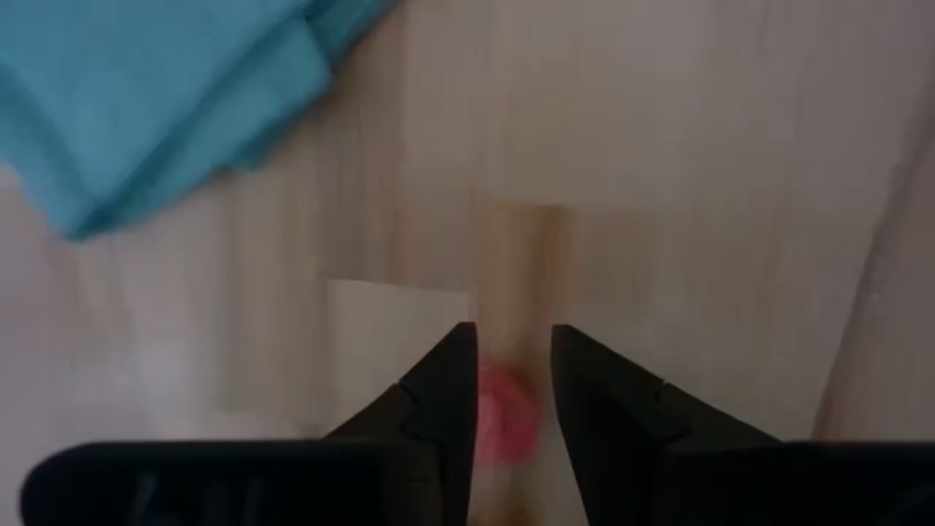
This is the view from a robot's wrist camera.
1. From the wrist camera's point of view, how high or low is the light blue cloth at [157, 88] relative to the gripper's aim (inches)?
up by 2.3 inches
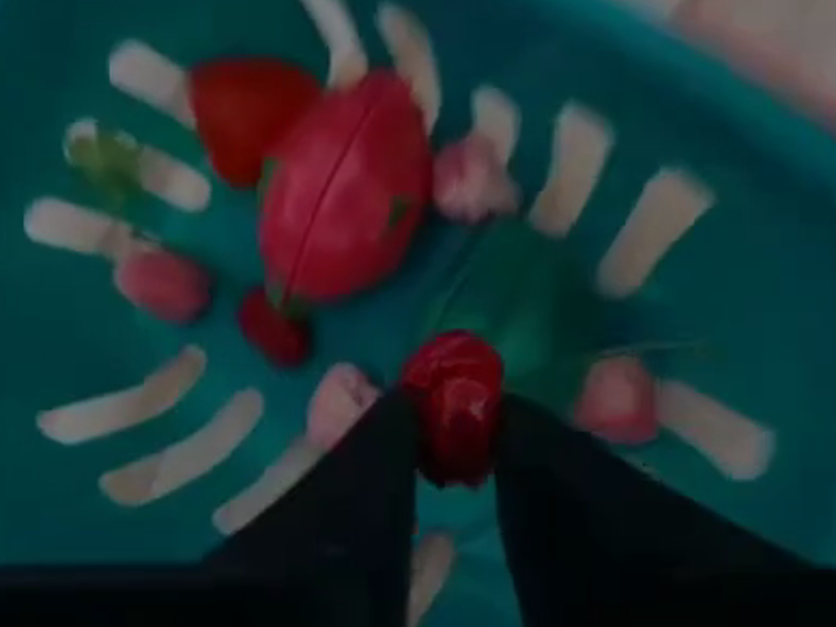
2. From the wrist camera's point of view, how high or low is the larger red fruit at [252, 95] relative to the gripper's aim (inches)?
up by 1.7 inches
